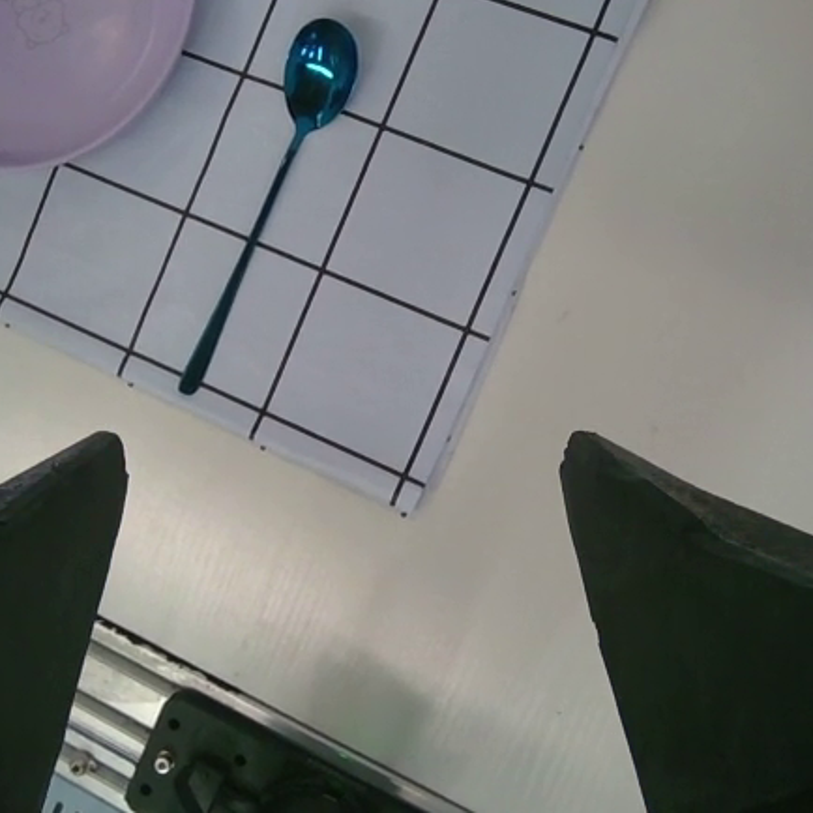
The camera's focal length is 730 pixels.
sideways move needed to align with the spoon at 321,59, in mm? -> Close to 11 millimeters to the left.
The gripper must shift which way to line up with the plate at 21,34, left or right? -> Left for the plate at 21,34.
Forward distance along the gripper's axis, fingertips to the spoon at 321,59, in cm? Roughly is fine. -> Around 26 centimeters to go.
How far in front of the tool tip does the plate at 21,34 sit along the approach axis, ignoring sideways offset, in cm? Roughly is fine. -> It's 33 centimeters.
